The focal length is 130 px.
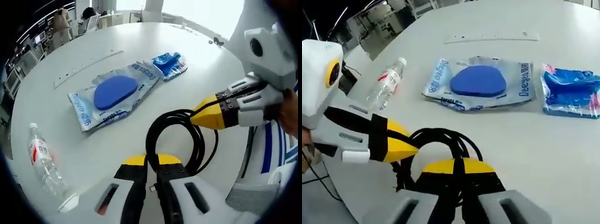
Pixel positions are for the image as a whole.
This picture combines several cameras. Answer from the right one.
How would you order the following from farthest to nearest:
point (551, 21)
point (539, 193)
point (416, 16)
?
point (416, 16) → point (551, 21) → point (539, 193)

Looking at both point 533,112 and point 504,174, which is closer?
point 504,174

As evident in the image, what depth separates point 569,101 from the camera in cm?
15.6

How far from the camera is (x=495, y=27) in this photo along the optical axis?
0.362 meters

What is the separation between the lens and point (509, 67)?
23.7 cm

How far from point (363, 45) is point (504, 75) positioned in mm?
5198

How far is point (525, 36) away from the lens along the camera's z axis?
288 millimetres

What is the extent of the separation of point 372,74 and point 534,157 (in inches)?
24.00

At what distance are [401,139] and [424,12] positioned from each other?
9.568ft

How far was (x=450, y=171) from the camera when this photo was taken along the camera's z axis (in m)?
0.086

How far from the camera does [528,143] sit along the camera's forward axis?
0.166 meters

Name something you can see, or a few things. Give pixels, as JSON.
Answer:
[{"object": "black cable coil", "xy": [436, 144]}]

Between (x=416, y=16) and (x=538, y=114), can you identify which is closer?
(x=538, y=114)

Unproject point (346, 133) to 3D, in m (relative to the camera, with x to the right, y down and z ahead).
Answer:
(-0.103, 0.025, 0.102)

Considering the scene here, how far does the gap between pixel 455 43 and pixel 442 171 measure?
15.24 inches

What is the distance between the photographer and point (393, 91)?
332 millimetres

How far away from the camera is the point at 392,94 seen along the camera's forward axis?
341 millimetres

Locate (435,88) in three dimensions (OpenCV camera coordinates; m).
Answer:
(-0.032, -0.049, 0.275)
